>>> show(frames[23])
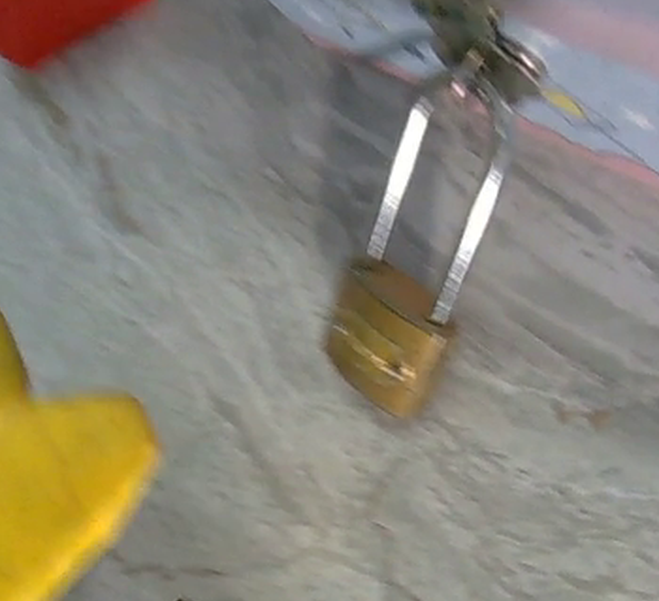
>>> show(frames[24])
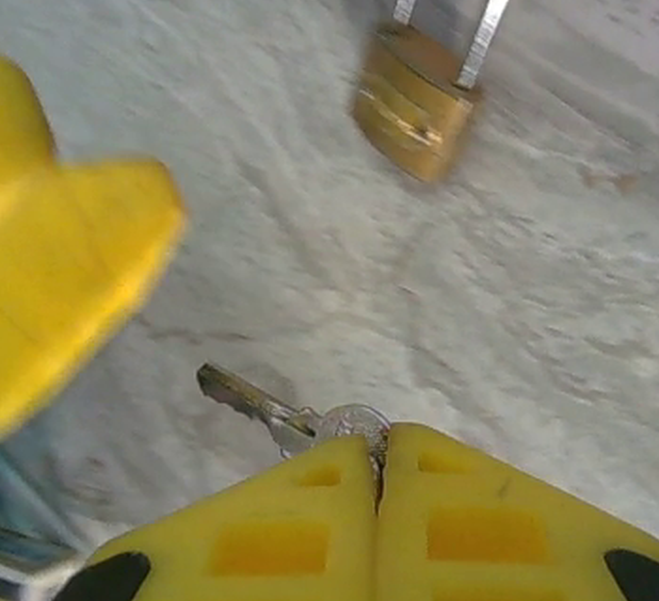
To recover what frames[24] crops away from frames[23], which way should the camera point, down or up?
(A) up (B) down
A

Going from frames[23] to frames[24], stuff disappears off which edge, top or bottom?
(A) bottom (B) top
B

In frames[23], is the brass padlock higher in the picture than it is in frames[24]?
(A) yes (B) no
B

